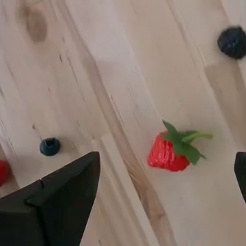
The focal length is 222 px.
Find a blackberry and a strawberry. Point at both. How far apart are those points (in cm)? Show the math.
Blackberry: at (233, 42), depth ≈ 17.7 cm
Strawberry: at (171, 150), depth ≈ 16.2 cm
Difference across the image ≈ 9.9 cm
Depth difference = 17.7 - 16.2 = 1.5 cm
Total distance = √(difference across the image² + depth difference²) = √(9.9² + 1.5²) = 10.0 cm
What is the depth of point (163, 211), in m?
0.188
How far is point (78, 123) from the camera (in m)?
0.185
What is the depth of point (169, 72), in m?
0.189
